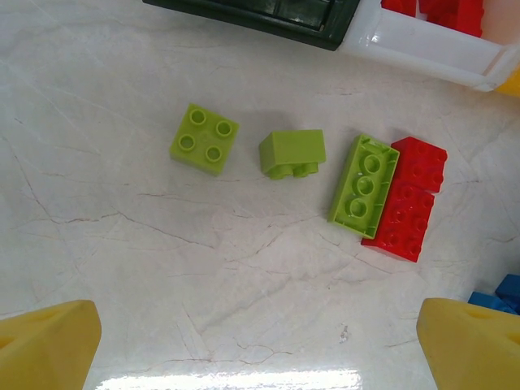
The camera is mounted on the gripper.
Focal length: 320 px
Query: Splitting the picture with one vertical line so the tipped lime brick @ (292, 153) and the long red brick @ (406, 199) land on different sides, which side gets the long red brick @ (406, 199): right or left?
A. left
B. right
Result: B. right
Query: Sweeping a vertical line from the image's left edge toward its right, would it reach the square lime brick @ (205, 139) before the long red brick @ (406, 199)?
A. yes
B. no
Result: A. yes
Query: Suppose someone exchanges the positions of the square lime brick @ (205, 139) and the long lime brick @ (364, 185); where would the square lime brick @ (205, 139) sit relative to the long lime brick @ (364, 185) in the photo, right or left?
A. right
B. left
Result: A. right
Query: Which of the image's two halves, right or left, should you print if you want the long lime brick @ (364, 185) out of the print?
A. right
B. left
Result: B. left
